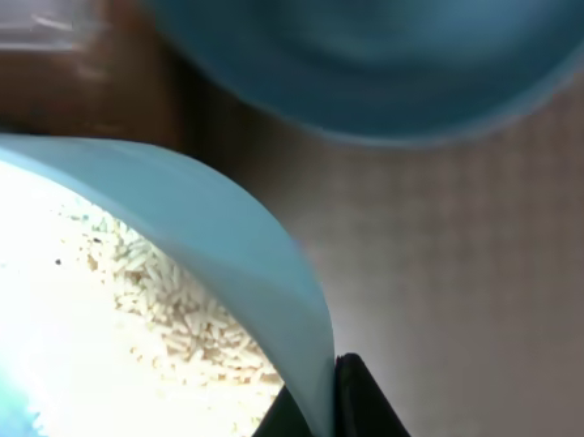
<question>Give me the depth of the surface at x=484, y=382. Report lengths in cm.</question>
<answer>Depth: 22.8 cm.</answer>
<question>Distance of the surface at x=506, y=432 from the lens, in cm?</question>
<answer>Maybe 23.4 cm.</answer>
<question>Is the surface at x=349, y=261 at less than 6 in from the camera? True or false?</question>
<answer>False.</answer>
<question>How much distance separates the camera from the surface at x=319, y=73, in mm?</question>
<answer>About 191 mm.</answer>
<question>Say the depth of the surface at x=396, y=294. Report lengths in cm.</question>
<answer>Roughly 21.8 cm.</answer>
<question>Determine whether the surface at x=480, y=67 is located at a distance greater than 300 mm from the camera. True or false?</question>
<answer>False.</answer>
